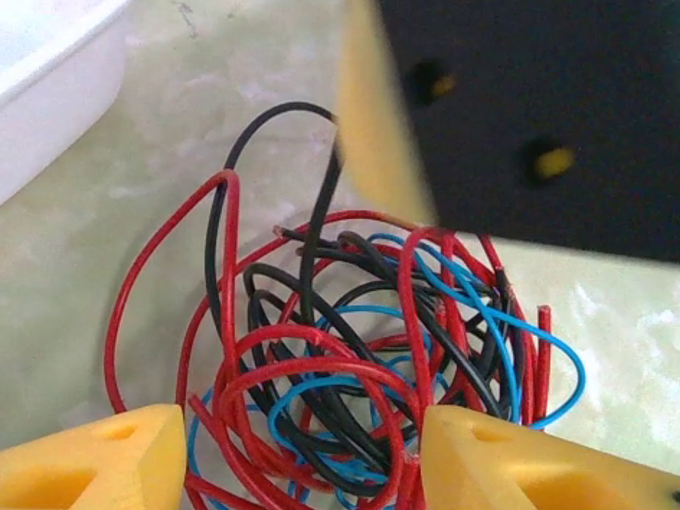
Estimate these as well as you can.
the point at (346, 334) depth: 17.4 centimetres
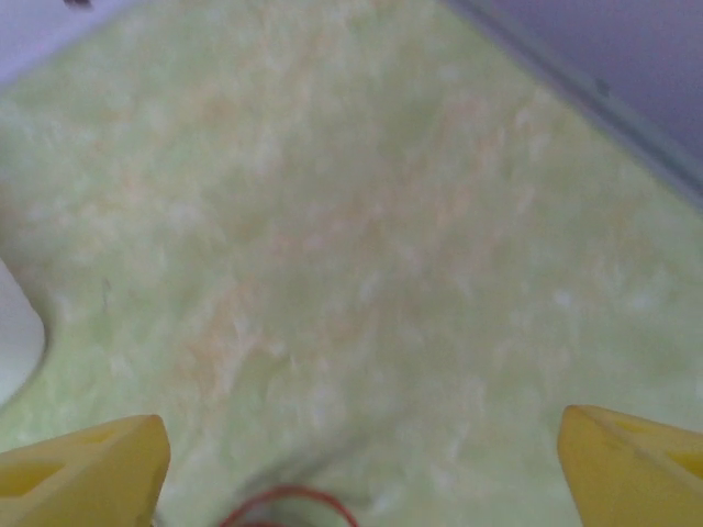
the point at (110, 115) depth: 39.5 centimetres
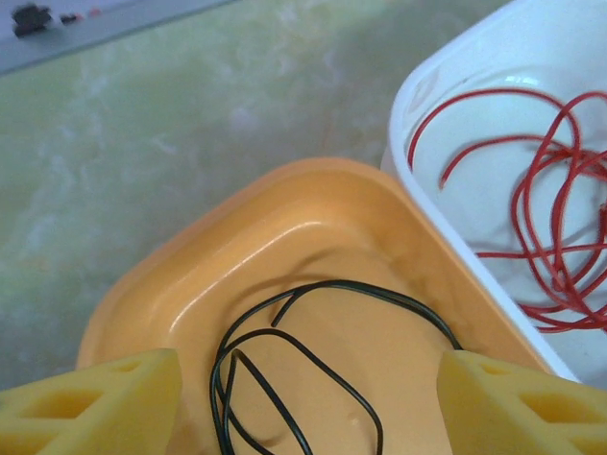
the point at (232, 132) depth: 23.9 centimetres
